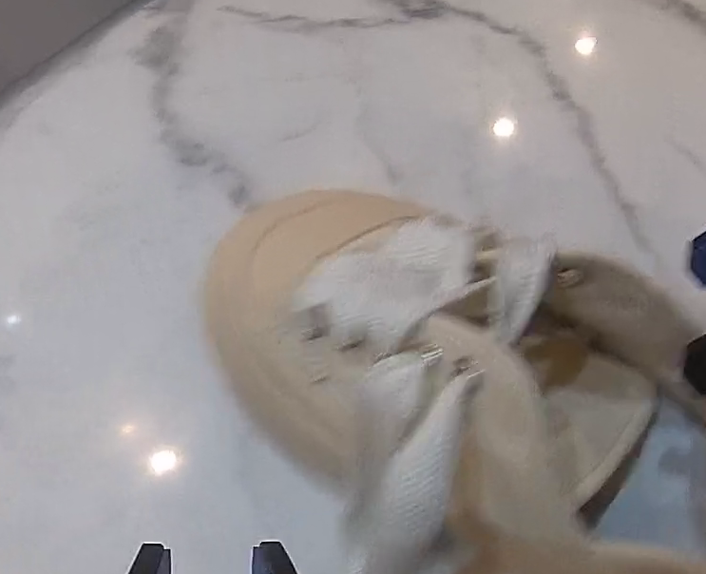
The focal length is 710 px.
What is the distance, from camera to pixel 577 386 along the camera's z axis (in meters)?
0.20

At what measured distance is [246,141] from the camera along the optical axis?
392 millimetres

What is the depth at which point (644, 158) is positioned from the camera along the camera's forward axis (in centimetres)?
33.6

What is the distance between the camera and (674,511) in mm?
220

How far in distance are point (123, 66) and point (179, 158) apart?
14.4 centimetres

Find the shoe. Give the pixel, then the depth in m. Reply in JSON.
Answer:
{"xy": [315, 349], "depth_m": 0.209}

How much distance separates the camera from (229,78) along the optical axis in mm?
443

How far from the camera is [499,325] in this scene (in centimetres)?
16.6

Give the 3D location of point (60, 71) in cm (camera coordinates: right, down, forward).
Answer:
(-21.9, -17.5, 50.4)

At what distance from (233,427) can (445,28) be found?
299 millimetres

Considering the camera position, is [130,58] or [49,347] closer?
[49,347]

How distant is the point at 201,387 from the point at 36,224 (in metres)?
0.17

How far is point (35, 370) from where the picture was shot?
0.31m

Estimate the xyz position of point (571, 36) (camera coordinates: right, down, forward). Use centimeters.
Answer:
(14.2, -15.9, 41.6)

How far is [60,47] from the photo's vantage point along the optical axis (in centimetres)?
142.3

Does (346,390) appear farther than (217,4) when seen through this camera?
No

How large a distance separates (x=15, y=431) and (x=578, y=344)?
0.778ft

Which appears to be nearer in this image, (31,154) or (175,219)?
(175,219)
